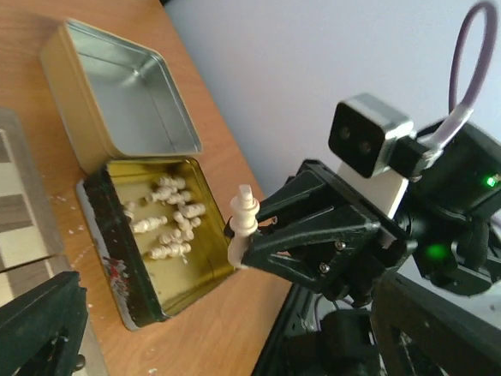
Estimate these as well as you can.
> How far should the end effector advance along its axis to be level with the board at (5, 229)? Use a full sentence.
In the gripper's forward direction, the gap from the tips to the board at (5, 229) measures 14.2 cm.
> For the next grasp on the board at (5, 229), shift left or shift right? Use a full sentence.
In this image, the board at (5, 229) sits on the gripper's left.
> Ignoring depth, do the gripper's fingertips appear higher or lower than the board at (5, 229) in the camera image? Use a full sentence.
In the camera image, the gripper's fingertips appear lower than the board at (5, 229).
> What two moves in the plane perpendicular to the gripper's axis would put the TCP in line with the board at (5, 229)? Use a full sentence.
The alignment correction needed for the board at (5, 229) in the end effector's frame is 17.4 cm left and 7.8 cm down.
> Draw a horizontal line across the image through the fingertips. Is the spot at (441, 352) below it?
Yes.
